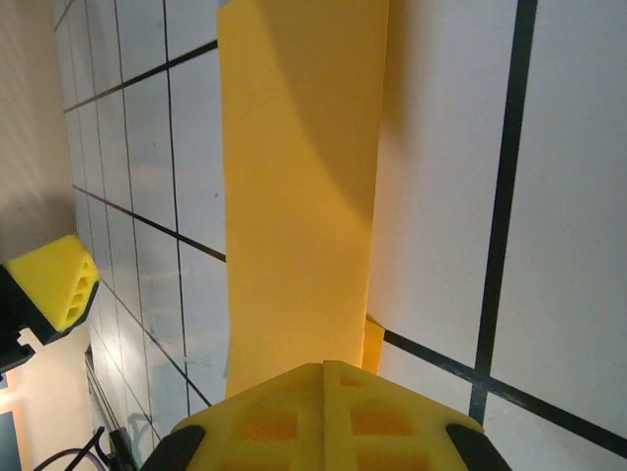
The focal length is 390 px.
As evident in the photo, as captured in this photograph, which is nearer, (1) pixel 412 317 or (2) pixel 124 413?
(1) pixel 412 317

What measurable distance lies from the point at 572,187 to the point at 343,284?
70mm

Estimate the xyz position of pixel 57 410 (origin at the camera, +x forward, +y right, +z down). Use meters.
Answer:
(0.666, -0.443, 0.303)

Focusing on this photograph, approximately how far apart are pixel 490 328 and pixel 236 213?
0.116 meters

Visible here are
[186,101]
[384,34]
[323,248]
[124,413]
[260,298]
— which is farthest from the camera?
[124,413]

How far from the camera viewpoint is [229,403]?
0.071 metres

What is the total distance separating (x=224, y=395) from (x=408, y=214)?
0.166 meters

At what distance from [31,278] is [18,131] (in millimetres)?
444

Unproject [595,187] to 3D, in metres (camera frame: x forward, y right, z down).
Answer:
(0.071, 0.052, -0.009)

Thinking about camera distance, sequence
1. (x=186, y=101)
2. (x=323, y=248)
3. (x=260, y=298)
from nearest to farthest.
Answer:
(x=323, y=248) → (x=260, y=298) → (x=186, y=101)

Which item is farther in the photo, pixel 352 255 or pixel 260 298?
pixel 260 298

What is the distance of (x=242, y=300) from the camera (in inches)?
7.07

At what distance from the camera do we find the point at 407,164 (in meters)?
0.103

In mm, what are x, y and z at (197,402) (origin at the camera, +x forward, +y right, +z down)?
(256, -77, 111)

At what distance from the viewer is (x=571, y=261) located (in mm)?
76

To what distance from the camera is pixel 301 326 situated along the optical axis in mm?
146

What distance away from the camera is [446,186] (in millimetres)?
95

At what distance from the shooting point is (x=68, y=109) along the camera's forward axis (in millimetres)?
502

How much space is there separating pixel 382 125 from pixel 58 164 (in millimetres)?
653

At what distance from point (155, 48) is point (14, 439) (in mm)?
720

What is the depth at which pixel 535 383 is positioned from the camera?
0.276ft

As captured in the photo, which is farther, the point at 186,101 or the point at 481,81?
the point at 186,101

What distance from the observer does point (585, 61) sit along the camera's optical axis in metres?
0.070
